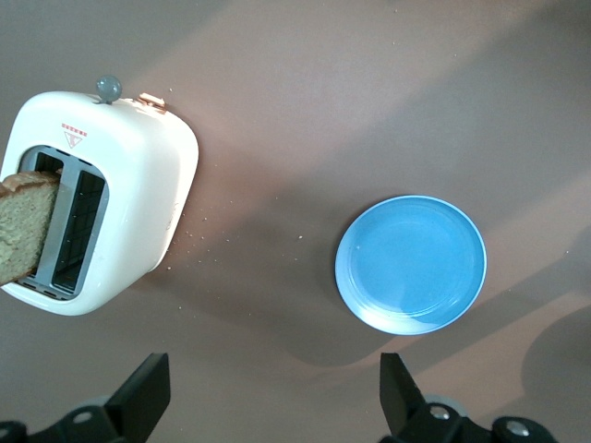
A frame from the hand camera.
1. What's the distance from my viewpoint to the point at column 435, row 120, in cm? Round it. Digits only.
45
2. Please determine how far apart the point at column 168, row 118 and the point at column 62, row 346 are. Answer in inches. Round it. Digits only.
16
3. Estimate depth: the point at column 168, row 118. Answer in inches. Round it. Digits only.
17
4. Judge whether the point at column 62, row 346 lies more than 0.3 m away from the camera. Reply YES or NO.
YES
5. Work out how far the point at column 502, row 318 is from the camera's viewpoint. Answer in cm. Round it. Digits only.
52
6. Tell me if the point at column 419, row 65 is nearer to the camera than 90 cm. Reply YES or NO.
YES
